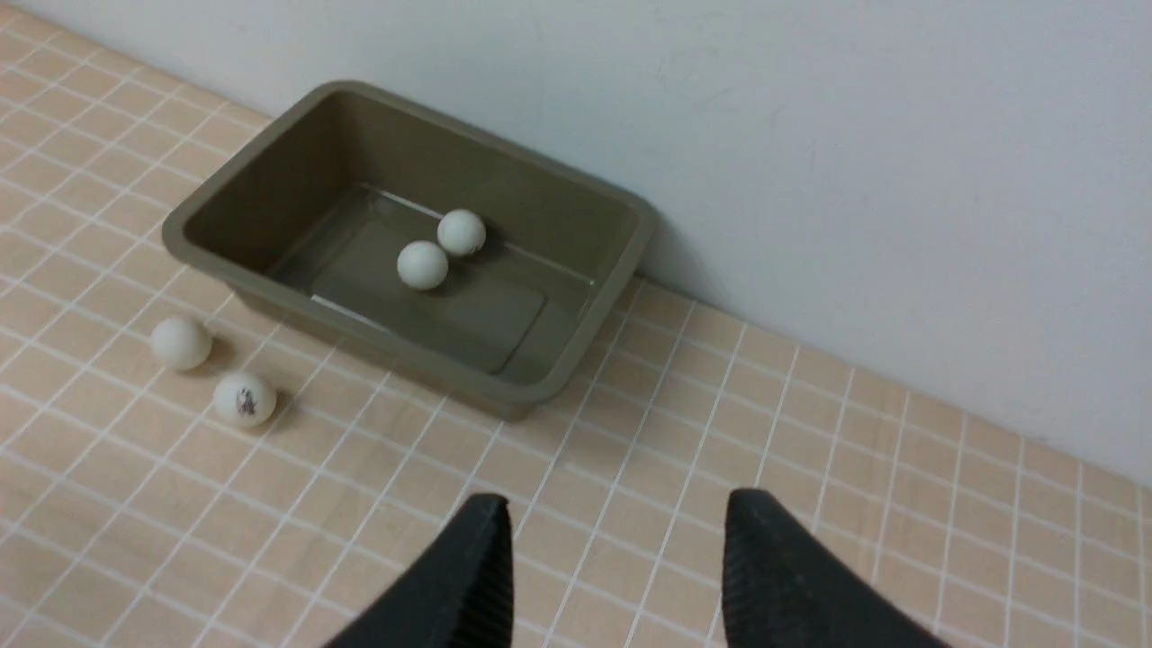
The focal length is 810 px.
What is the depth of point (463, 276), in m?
0.69
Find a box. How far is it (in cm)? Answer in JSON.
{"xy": [530, 391], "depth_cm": 52.3}
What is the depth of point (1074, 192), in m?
0.50
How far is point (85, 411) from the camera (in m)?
0.57
